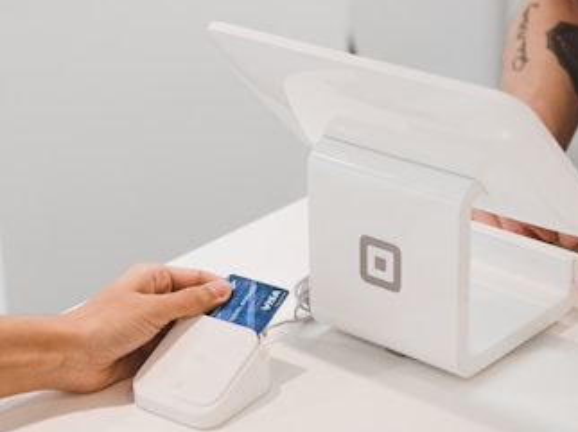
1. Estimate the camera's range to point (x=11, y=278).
~2.10 m
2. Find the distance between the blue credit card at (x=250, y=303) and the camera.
~1.52 m
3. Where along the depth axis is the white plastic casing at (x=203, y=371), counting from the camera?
~1.47 m
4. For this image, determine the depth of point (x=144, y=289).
~1.52 m
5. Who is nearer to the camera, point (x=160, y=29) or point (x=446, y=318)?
point (x=446, y=318)
